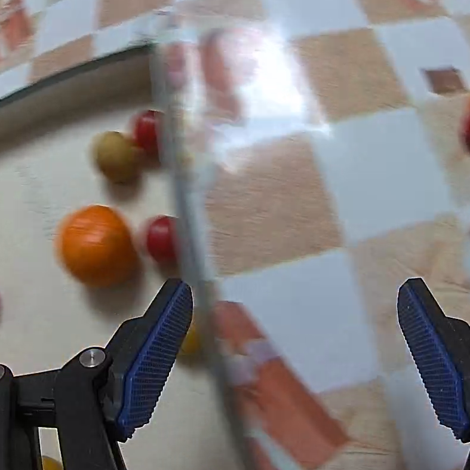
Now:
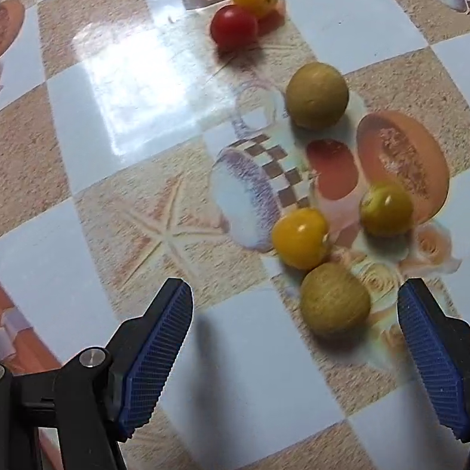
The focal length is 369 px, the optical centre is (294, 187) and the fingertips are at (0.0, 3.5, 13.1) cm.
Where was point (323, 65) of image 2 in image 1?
out of view
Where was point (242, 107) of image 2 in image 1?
out of view
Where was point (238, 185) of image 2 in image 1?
out of view
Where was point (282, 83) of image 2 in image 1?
out of view
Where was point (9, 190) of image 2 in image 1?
[268, 227]
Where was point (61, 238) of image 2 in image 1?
[328, 280]
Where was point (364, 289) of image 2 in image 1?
out of view
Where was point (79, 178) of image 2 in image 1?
[353, 231]
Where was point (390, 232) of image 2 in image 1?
out of view
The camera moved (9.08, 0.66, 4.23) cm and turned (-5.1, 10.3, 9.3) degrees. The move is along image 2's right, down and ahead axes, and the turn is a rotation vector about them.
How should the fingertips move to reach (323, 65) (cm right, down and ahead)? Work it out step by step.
Match in image 1: out of view, so can't triangulate
Depth ≈ 14.3 cm
Right of the camera ≈ 1.2 cm
Down from the camera ≈ -4.9 cm
Offset = (right, down, depth) - fingertips = (1.2, -4.9, 14.3) - (0.0, 3.5, 13.1) = (1.2, -8.4, 1.2) cm
If I closed now, would that point be between the fingertips? no
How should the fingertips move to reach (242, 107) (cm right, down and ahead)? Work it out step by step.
Match in image 1: out of view, so can't triangulate
Depth ≈ 15.8 cm
Right of the camera = (x - centre x) × depth / focal length = (242 - 294) × 15.8 / 369 = -2.2 cm
Down from the camera = (y - centre y) × depth / focal length = (107 - 187) × 15.8 / 369 = -3.4 cm
Offset = (right, down, depth) - fingertips = (-2.2, -3.4, 15.8) - (0.0, 3.5, 13.1) = (-2.2, -6.9, 2.7) cm
If I closed now, would that point be between the fingertips? no
